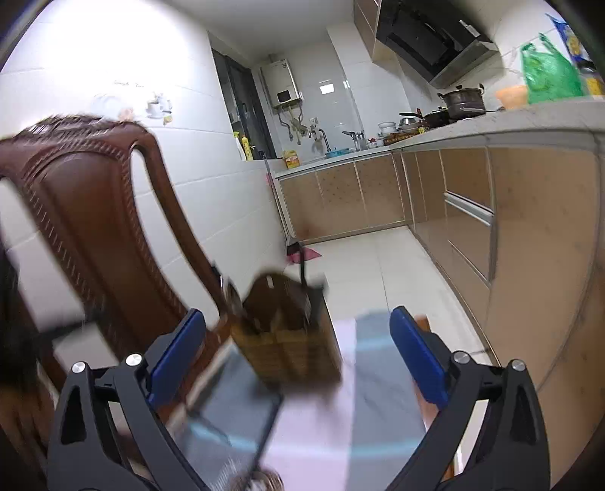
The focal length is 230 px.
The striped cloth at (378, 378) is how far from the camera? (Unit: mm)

Roughly 307 millimeters from the viewpoint.

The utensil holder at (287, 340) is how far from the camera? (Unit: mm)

Roughly 309 millimeters from the viewpoint.

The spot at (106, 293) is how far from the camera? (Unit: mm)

Roughly 252 millimeters from the viewpoint.

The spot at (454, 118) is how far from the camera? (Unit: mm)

Roughly 925 millimeters from the viewpoint.

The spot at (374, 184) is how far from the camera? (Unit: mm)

Roughly 2066 millimeters from the viewpoint.

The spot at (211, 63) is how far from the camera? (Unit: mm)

Roughly 1295 millimeters from the viewpoint.

